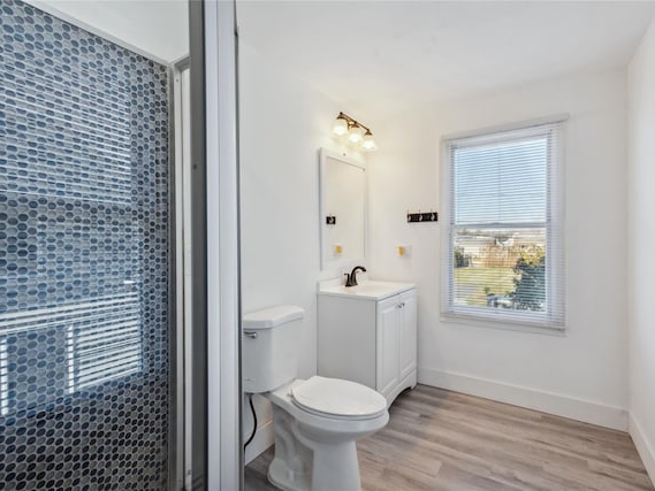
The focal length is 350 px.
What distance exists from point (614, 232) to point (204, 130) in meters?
2.63

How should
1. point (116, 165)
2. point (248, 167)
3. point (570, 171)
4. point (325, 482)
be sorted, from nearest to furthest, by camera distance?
point (116, 165), point (325, 482), point (248, 167), point (570, 171)

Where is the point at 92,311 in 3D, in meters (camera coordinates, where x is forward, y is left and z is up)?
(0.75, 0.50, -0.14)

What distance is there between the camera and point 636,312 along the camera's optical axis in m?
2.08

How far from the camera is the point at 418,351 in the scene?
9.71ft

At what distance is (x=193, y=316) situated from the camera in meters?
0.73

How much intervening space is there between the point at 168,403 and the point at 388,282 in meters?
2.44

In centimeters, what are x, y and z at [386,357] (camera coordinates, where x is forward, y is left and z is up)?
(239, -40, -76)

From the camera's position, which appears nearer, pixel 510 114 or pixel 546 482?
pixel 546 482

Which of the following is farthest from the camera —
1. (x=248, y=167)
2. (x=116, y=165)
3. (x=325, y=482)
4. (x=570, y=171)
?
(x=570, y=171)

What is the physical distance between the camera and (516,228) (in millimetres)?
2591

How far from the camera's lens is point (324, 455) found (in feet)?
5.31

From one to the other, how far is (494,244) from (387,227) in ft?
2.87

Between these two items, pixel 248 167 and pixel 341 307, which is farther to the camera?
pixel 341 307

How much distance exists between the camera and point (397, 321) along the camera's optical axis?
2.57m

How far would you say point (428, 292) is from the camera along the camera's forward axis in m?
2.92

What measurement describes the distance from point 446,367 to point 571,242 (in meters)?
1.32

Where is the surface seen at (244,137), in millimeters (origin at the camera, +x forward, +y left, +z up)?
(1983, 465, 607)

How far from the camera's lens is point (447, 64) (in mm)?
2254

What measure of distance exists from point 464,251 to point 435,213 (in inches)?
14.9

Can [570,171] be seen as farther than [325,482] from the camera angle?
Yes

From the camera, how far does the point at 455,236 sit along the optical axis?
283 centimetres

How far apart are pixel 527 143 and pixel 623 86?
0.60 m
